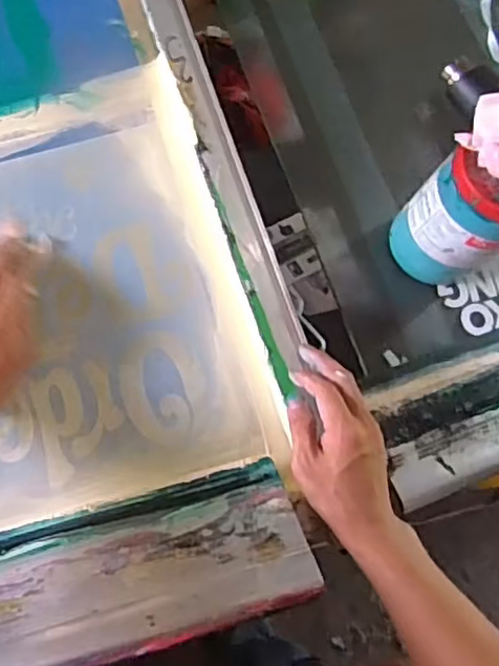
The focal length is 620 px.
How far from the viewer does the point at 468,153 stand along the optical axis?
0.520m

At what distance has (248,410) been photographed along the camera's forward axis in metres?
0.590

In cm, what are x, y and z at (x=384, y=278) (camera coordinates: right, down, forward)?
(14.3, -6.2, 68.7)

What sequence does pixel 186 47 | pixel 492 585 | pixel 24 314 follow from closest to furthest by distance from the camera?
pixel 24 314, pixel 186 47, pixel 492 585

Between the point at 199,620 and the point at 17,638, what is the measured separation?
134mm

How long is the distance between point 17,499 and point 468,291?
0.489 meters

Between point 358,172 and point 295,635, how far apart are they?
3.662 ft

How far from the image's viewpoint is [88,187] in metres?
0.595

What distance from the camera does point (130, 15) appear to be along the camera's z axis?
2.120 ft

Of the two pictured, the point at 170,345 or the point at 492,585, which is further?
the point at 492,585

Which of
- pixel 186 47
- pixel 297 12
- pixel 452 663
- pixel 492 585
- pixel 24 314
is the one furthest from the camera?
pixel 492 585

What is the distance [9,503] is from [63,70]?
447mm

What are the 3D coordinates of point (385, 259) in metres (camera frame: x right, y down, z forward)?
(0.144, -0.082, 0.684)

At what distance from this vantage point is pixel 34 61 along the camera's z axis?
0.626 metres

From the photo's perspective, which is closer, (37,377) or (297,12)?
(37,377)

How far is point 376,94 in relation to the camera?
5.685ft

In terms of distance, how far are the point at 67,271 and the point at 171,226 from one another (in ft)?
0.370

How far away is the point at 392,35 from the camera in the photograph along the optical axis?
5.235 feet

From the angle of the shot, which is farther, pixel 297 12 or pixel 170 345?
pixel 297 12

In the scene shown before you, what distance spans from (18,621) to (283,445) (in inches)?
10.18

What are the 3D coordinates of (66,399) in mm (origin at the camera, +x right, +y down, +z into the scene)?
(-170, 60, 564)

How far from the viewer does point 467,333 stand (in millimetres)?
663

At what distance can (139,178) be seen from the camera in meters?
0.608
